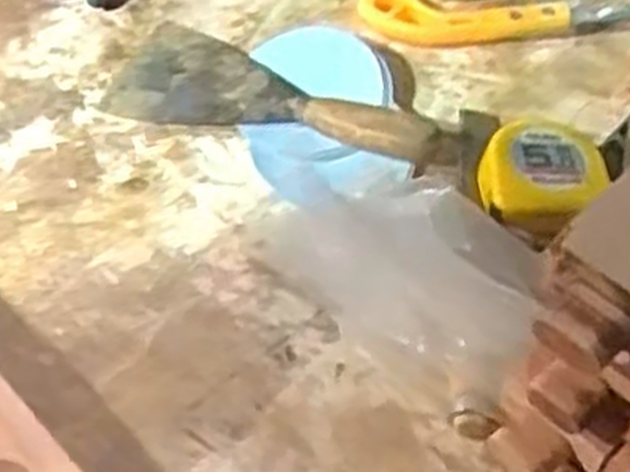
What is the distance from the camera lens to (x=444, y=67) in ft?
2.161

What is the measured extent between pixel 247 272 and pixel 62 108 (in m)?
0.168

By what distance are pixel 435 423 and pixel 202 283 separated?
0.472 ft

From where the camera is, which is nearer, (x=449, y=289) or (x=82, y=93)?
(x=449, y=289)

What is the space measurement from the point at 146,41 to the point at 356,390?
280 millimetres

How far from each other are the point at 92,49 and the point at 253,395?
0.269 metres

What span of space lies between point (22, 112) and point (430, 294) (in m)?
0.284

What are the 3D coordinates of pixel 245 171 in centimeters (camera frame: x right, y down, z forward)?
(-4.0, -3.8, 60.0)

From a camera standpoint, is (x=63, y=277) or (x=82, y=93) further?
(x=82, y=93)

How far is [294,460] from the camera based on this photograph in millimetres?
498

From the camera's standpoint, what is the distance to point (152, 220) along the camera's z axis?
22.84 inches

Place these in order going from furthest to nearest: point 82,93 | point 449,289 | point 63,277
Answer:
point 82,93 > point 63,277 > point 449,289

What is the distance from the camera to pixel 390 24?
2.203ft

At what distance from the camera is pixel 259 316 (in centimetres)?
54.5

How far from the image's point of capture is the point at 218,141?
0.611 m

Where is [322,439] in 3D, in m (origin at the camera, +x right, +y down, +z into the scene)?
(0.004, 0.099, 0.506)

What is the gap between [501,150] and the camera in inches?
22.96

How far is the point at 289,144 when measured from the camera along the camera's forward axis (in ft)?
1.992

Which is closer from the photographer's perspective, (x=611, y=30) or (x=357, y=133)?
(x=357, y=133)

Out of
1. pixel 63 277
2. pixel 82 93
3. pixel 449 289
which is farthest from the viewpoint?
pixel 82 93

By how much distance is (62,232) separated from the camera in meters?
0.573

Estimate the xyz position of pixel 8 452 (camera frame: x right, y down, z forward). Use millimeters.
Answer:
(-139, 99, 464)

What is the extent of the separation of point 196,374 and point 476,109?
0.247 m
